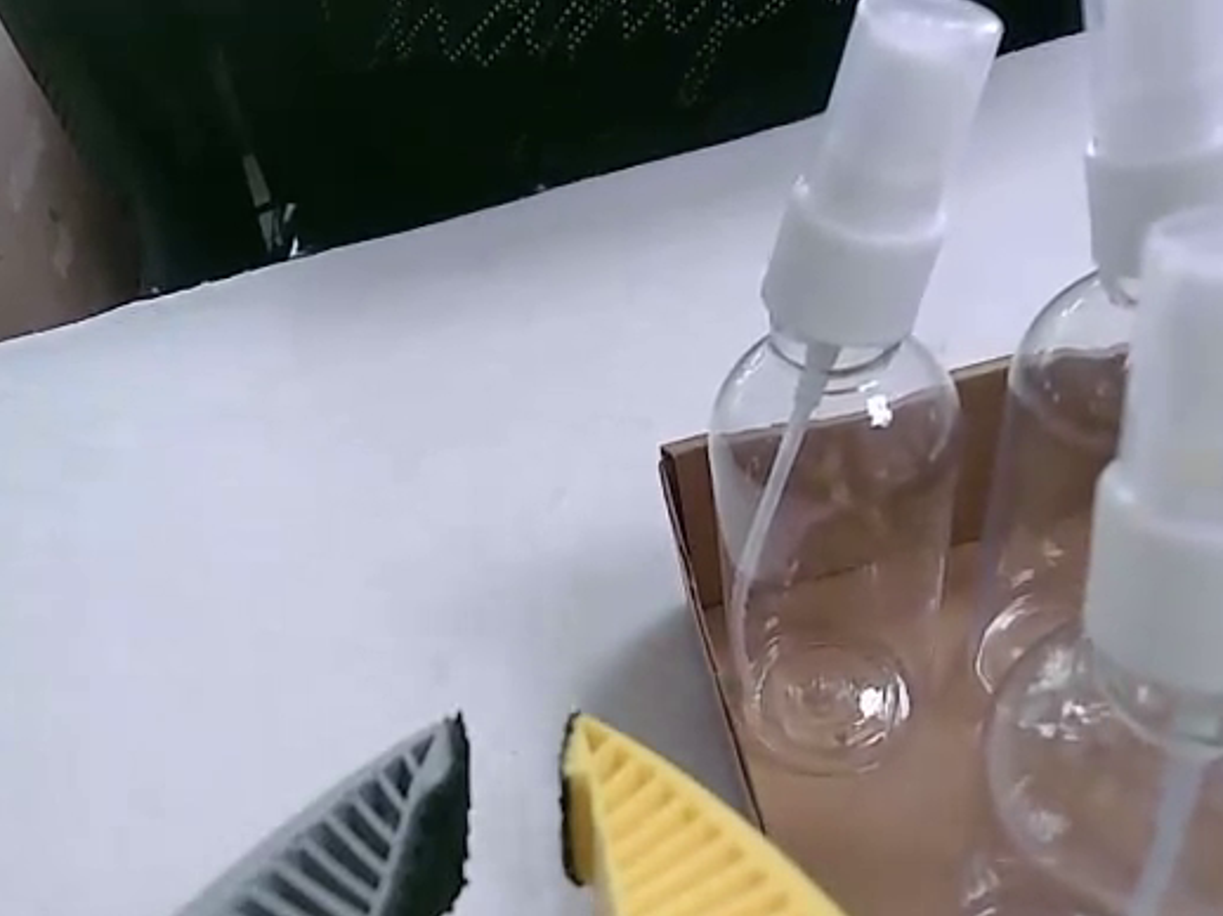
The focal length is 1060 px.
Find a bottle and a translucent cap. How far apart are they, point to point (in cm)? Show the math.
Bottle: at (834, 426), depth ~ 15.4 cm
Translucent cap: at (865, 218), depth ~ 13.4 cm
Difference across the image ~ 2.3 cm
Depth difference = 15.4 - 13.4 = 2.0 cm
Distance = sqrt(difference across the image**2 + depth difference**2) = sqrt(2.3**2 + 2.0**2) = 3.0 cm
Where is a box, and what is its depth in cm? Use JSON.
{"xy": [881, 839], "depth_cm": 21.8}
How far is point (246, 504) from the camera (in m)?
0.324
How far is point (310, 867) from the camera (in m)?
0.100
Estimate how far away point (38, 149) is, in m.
1.071
